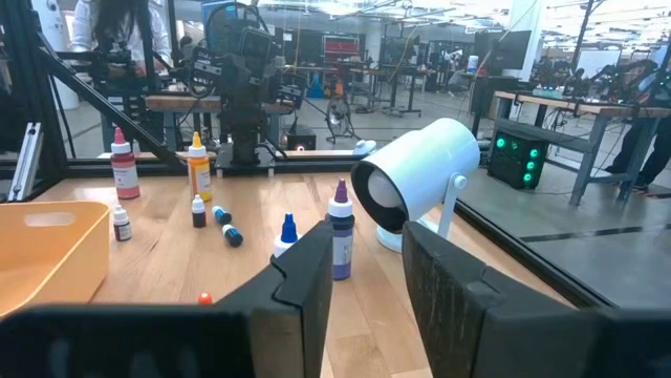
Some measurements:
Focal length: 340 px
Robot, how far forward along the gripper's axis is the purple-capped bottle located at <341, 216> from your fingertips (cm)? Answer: 24.5
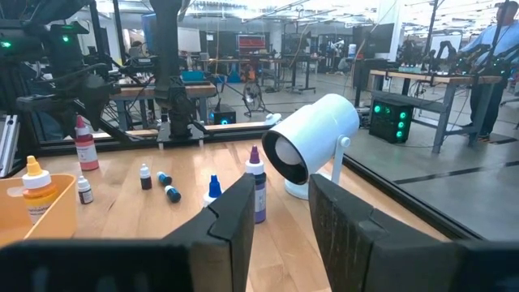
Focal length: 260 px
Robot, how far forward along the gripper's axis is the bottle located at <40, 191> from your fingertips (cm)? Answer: 18.0
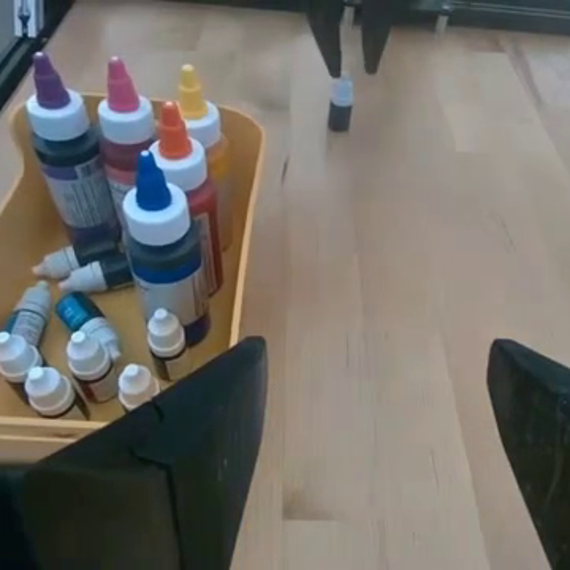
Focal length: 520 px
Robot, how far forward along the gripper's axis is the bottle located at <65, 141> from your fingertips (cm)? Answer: 17.4
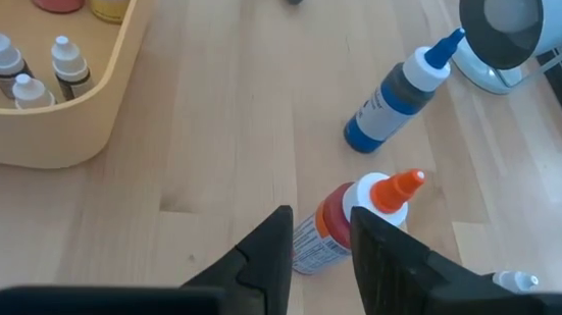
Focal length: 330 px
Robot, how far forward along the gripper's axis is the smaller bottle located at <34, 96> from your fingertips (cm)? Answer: 7.4
